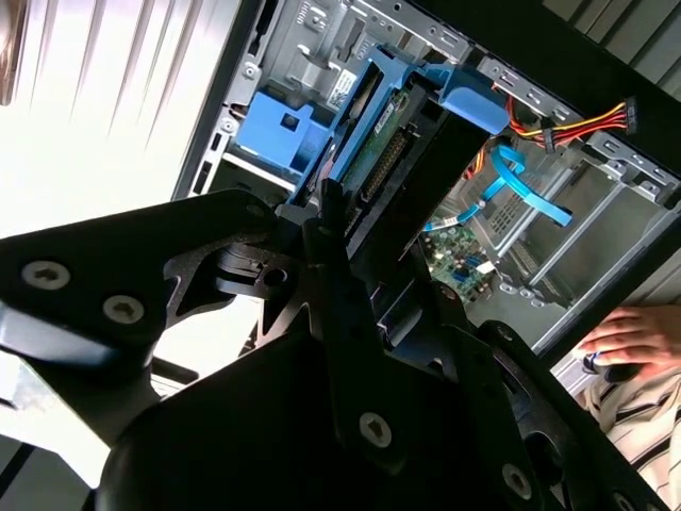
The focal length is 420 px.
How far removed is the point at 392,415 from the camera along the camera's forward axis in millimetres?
71

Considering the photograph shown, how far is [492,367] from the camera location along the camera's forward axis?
0.094 meters

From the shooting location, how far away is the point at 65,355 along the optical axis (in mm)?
64

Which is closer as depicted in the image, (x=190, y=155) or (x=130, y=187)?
(x=190, y=155)

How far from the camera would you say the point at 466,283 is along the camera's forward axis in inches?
20.63

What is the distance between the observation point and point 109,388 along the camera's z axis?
0.219ft

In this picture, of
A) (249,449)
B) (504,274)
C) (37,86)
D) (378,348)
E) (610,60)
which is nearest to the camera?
(249,449)

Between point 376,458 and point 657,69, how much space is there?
0.524 meters

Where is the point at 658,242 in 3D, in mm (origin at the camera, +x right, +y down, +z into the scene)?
(245, -9, 320)

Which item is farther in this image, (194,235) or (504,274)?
(504,274)

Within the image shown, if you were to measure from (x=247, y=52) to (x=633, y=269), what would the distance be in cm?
33.0

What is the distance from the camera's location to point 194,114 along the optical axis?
1.451 feet

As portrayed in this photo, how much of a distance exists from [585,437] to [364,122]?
0.122 meters

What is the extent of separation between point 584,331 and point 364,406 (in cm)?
36.1

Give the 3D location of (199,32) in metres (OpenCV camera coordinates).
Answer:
(-0.135, -0.213, 0.402)

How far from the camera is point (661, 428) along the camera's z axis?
65.1cm

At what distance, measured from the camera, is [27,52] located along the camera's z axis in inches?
16.10

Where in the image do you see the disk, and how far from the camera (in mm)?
(389,161), 133 mm
